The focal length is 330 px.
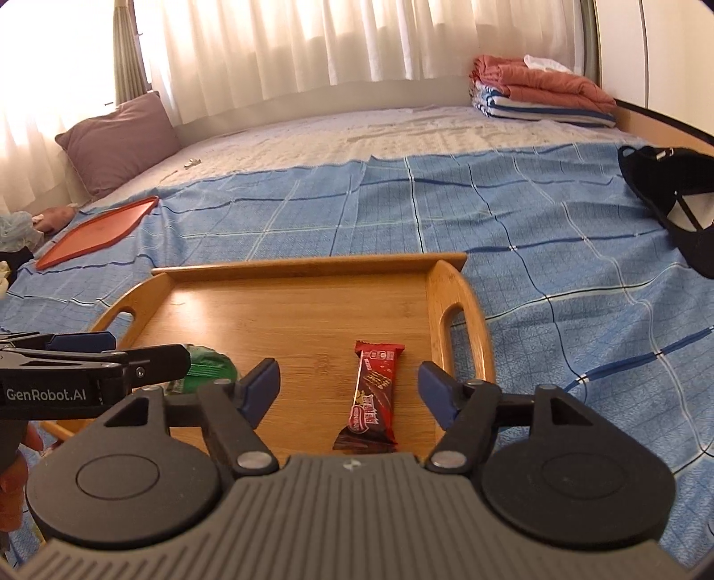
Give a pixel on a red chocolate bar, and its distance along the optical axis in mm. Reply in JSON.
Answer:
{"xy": [372, 396], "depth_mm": 199}

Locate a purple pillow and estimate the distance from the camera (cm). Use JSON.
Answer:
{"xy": [118, 138], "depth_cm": 110.3}

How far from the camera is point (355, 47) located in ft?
3.96

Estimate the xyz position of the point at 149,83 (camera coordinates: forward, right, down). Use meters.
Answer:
(1.327, -1.127, -1.115)

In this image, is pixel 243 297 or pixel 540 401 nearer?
pixel 540 401

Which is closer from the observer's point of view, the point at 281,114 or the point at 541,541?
the point at 541,541

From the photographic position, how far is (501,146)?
0.72 metres

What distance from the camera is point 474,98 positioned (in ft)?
4.07

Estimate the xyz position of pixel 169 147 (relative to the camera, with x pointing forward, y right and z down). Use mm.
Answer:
(1403, -938, -700)

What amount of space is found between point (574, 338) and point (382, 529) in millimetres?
261

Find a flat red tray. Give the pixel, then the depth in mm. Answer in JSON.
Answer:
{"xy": [96, 232], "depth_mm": 647}

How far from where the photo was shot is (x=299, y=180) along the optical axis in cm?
61.8

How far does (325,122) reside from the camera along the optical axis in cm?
123.7

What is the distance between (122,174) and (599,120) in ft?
6.46

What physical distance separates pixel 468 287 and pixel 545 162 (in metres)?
0.49

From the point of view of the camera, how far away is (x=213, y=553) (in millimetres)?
32

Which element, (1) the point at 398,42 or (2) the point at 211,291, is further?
(1) the point at 398,42

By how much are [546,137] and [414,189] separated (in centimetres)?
60.2

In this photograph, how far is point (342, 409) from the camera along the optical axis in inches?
8.36

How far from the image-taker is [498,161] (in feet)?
1.81

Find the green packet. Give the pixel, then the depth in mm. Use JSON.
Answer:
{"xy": [207, 364], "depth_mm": 230}
